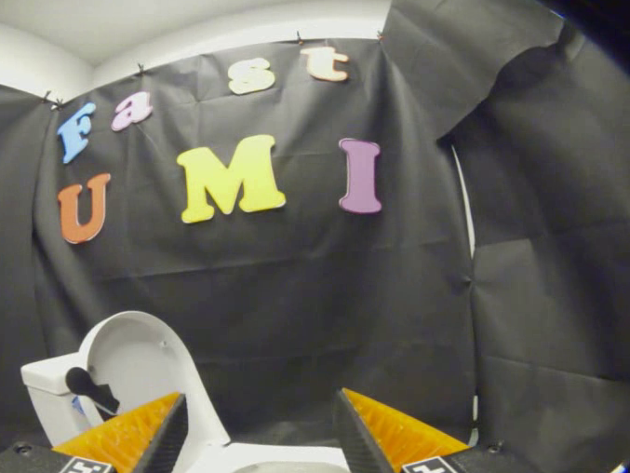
| camera range to the spot at (303, 243) | 0.677 metres |
| point-to-point distance the spot at (339, 281)–the spot at (273, 251) | 0.167 metres |
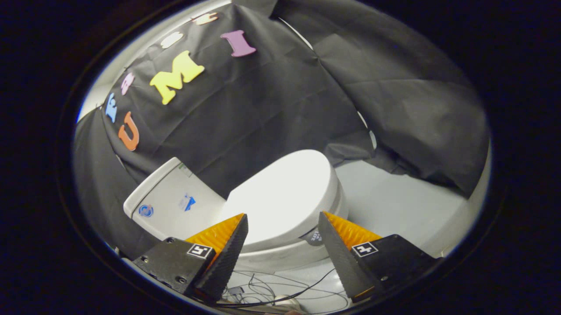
| camera range to the spot at (199, 112) | 0.742 metres |
| point-to-point distance the spot at (204, 175)–the spot at (221, 67) | 0.925 metres |
